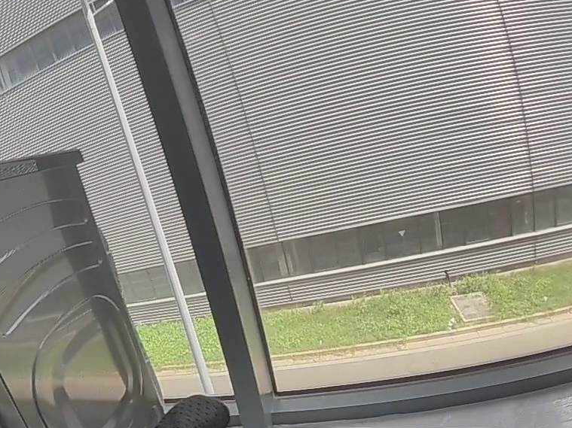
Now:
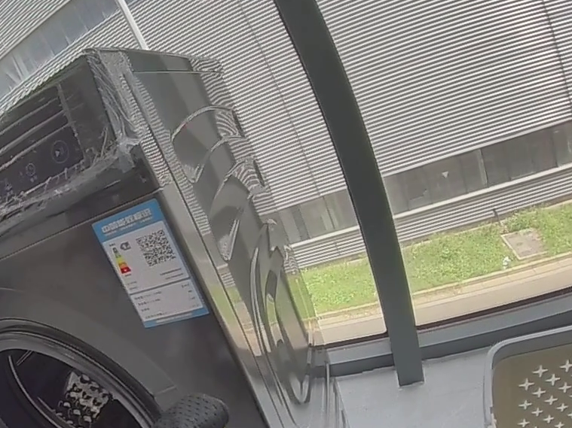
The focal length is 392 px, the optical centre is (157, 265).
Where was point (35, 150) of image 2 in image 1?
out of view
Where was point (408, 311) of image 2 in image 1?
[254, 377]
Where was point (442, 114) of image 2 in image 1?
[304, 204]
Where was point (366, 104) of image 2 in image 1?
[233, 189]
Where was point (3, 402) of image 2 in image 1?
out of view
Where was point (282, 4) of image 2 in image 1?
[151, 99]
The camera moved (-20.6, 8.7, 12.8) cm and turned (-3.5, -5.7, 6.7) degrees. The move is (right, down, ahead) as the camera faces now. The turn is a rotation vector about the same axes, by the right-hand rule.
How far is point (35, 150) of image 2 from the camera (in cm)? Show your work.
Same point in image 1: out of view, so can't triangulate
Depth ≈ 32.3 cm
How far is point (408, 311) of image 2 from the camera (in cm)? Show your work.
Same point in image 1: (254, 377)
Lens distortion: too large to triangulate
Depth ≈ 77.4 cm
